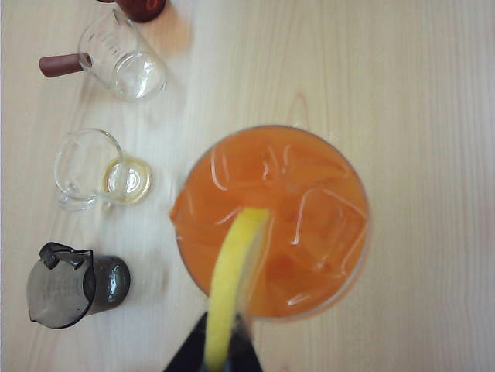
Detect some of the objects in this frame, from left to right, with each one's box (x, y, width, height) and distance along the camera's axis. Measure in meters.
- clear glass pitcher: [39, 9, 127, 92], 0.370 m
- clear glass pitcher: [54, 129, 97, 82], 0.356 m
- glass of orange drink: [170, 126, 200, 193], 0.107 m
- ice cube: [172, 188, 69, 38], 0.113 m
- ice cube: [210, 142, 69, 49], 0.114 m
- ice cube: [265, 254, 77, 61], 0.106 m
- ice cube: [281, 145, 69, 42], 0.114 m
- ice cube: [288, 188, 79, 89], 0.108 m

